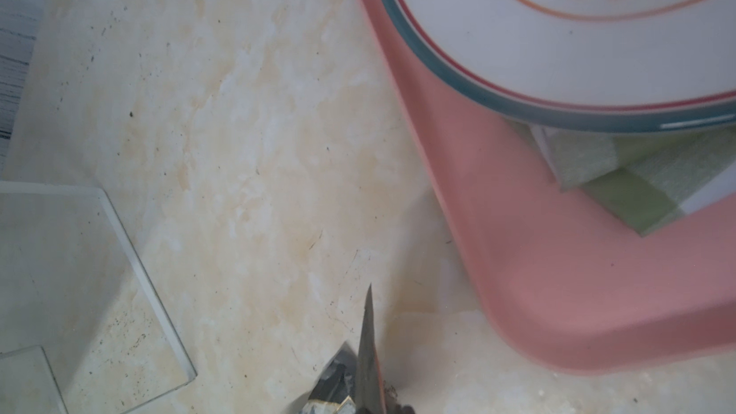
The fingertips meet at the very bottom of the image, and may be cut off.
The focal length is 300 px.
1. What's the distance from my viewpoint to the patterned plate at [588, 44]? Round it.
about 9cm
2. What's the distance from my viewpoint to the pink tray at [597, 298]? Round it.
about 11cm
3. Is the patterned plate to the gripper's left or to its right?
right
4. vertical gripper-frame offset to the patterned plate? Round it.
up by 10cm
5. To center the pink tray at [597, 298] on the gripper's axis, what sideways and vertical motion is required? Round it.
right by 8cm / up by 2cm
